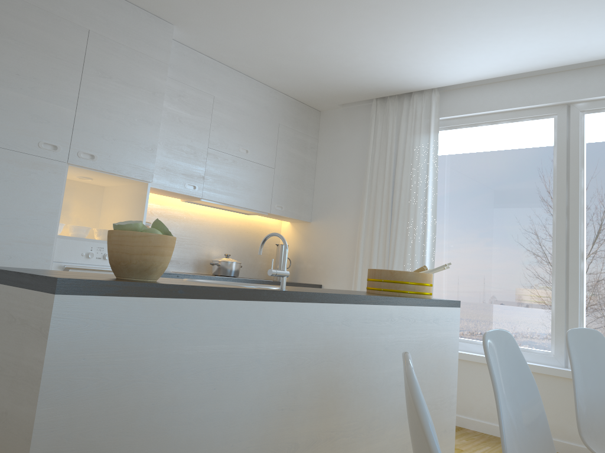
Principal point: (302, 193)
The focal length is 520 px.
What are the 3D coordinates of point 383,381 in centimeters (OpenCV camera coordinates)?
(37, 86, 238)

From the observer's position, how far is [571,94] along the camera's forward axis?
3.86 meters

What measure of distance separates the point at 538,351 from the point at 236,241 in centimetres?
270

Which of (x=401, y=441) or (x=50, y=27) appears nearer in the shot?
(x=401, y=441)

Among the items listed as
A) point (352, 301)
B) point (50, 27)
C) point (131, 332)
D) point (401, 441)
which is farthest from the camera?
point (50, 27)

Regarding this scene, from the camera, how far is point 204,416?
1577mm

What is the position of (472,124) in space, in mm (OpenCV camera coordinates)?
(1432, -584, 4392)

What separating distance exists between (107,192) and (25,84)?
112 centimetres

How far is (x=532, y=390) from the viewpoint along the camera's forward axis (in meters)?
1.63

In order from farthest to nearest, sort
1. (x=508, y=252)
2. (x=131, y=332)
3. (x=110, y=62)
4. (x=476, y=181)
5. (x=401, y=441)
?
(x=476, y=181) > (x=508, y=252) > (x=110, y=62) > (x=401, y=441) > (x=131, y=332)

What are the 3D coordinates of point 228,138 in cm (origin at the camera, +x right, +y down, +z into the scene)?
(-62, -46, 439)

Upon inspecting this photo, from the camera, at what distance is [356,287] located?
4635mm

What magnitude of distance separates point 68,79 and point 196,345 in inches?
87.6

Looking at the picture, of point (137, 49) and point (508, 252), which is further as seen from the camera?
point (508, 252)

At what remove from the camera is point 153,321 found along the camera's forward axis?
4.76 ft

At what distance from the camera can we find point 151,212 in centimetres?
424

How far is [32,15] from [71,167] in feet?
2.95

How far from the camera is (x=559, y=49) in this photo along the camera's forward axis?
3.60 m

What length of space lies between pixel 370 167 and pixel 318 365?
299 centimetres

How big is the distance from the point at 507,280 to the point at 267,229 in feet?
7.65

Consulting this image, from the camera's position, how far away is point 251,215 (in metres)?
5.11

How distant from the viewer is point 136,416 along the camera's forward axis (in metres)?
1.40

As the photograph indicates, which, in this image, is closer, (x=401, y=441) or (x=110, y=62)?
(x=401, y=441)
